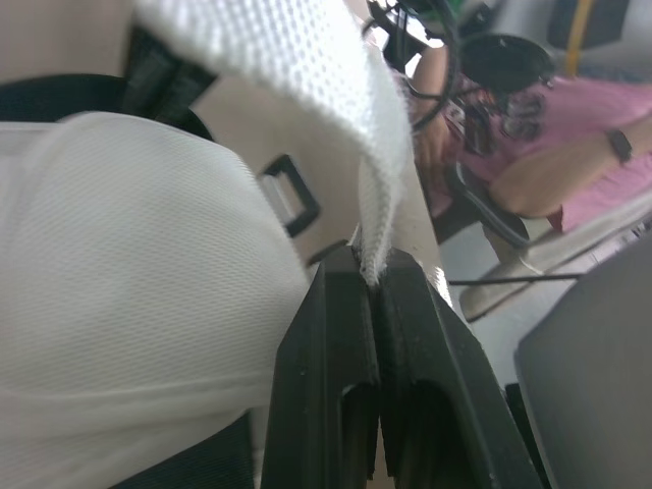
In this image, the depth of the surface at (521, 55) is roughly 266 millimetres.
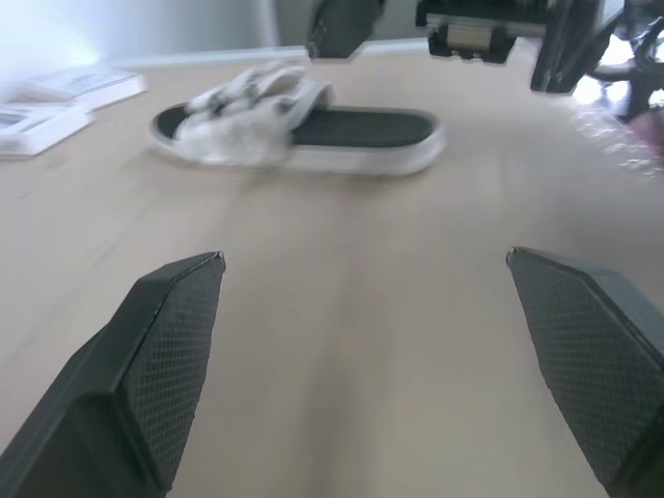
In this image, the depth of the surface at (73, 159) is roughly 415 millimetres.
